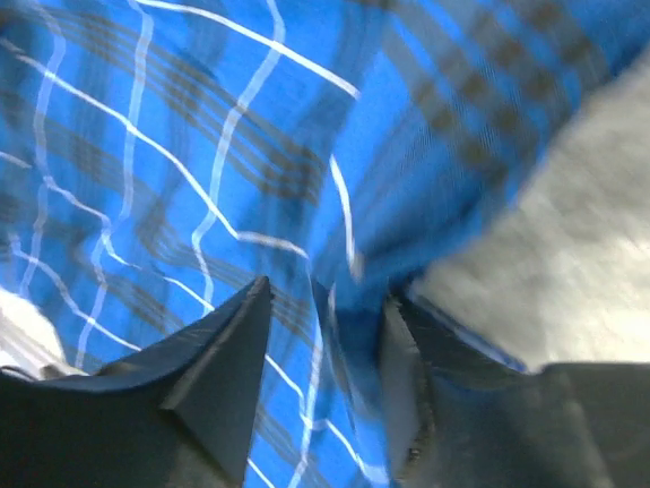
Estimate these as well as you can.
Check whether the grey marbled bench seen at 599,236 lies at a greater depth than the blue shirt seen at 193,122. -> no
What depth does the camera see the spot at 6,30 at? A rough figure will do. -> 438mm
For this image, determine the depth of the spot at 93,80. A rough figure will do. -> 364mm
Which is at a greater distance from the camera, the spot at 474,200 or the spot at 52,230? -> the spot at 52,230
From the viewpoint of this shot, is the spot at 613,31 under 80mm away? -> no
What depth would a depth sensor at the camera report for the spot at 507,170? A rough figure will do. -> 147mm
